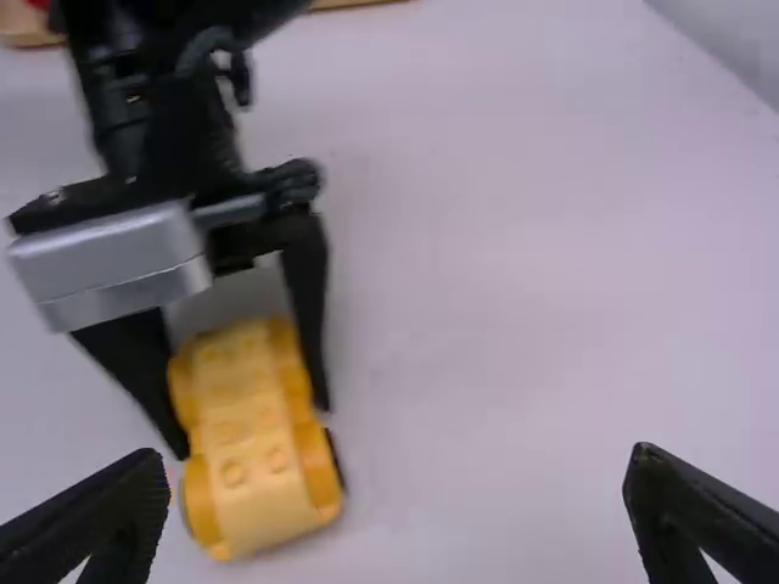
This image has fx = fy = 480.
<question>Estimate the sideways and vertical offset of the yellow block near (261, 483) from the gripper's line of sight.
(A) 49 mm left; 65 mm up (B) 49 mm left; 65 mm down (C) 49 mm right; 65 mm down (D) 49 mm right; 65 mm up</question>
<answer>B</answer>
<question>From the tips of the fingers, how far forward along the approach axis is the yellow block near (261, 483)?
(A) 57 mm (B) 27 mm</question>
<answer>A</answer>
